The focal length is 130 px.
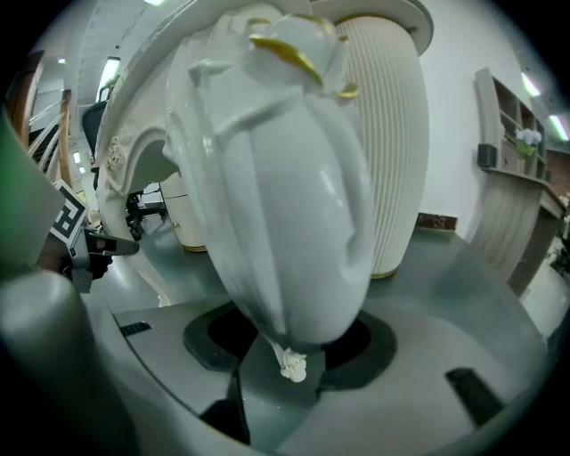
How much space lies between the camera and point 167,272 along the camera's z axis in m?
0.423

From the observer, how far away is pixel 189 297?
339mm

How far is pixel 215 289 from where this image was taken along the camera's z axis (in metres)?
0.358

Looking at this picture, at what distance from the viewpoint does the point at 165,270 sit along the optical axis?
435 millimetres

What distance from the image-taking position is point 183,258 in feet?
1.596

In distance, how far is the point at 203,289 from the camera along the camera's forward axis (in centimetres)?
36.3
